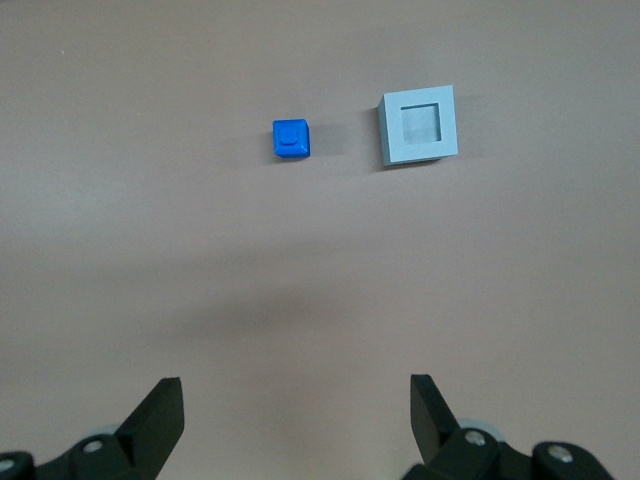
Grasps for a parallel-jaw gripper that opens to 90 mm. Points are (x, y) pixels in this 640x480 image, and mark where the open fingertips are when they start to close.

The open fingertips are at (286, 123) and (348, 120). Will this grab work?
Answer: No

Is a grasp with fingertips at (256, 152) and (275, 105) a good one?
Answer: No

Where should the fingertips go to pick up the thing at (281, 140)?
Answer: [[268, 139], [315, 138]]

